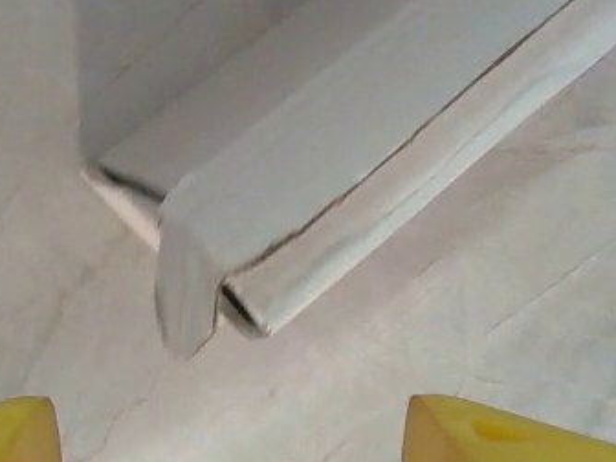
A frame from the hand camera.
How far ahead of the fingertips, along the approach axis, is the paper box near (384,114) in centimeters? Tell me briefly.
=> 4.2 cm ahead.
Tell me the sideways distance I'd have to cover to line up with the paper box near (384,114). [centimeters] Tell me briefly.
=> 2.5 cm to the right.
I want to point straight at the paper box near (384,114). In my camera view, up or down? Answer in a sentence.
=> It has to go up to point at the paper box near (384,114).
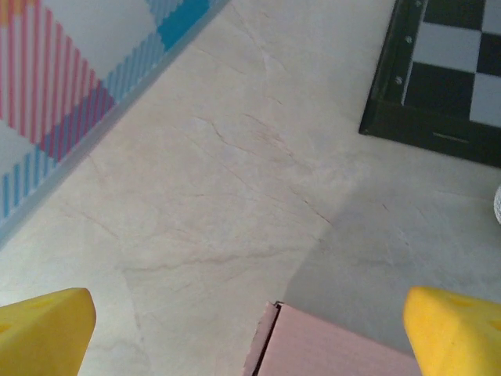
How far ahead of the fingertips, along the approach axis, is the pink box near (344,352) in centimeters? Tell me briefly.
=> 3.1 cm ahead.
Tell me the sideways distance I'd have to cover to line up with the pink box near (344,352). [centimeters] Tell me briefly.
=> 4.8 cm to the right.
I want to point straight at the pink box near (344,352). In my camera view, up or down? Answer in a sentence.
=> It has to go down to point at the pink box near (344,352).
